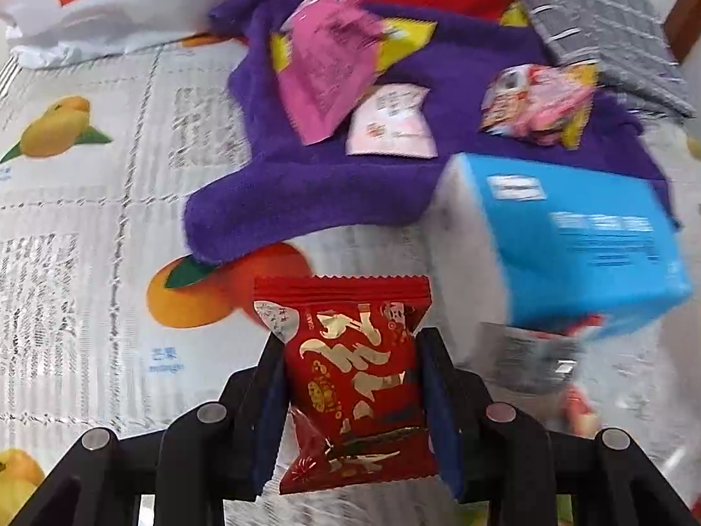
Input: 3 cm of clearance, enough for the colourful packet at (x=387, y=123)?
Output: No.
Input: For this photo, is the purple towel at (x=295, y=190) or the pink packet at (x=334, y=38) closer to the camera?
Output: The purple towel.
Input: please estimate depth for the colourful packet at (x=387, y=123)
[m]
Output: Around 0.240 m.
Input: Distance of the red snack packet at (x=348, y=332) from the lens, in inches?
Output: Around 4.1 in.
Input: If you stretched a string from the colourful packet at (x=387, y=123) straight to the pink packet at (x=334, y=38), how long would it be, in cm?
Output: Around 6.2 cm.
